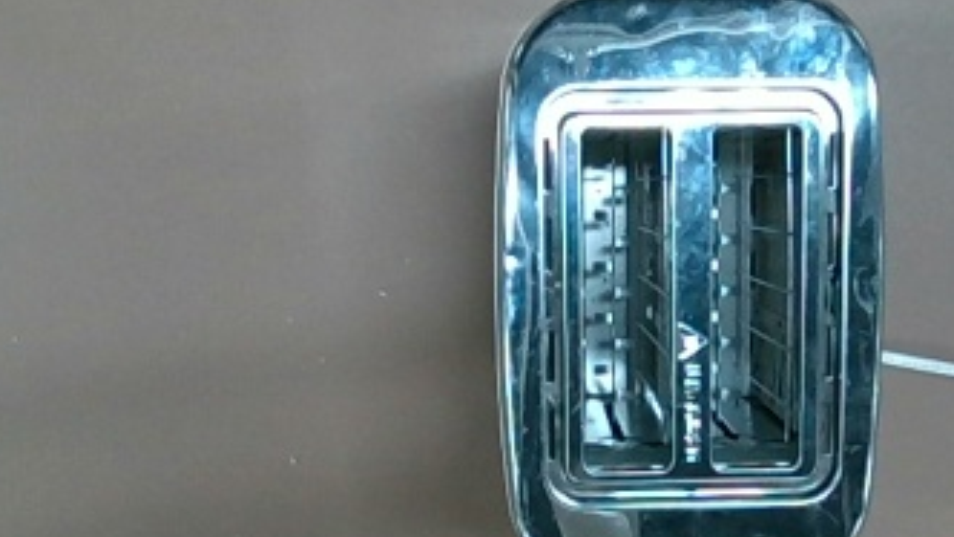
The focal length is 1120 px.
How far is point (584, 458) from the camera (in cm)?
45.9
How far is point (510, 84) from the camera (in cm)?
43.7
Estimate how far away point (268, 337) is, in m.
0.63
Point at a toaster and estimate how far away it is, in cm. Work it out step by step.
Pixel: (702, 320)
Edge pixels: (498, 298), (880, 298)
Span in the image = 880 − 498 = 382 px
Physical span ≈ 15.4 cm
Depth = focal length × physical span ÷ span in the image = 1120 × 15.4 ÷ 382 = 45.2 cm
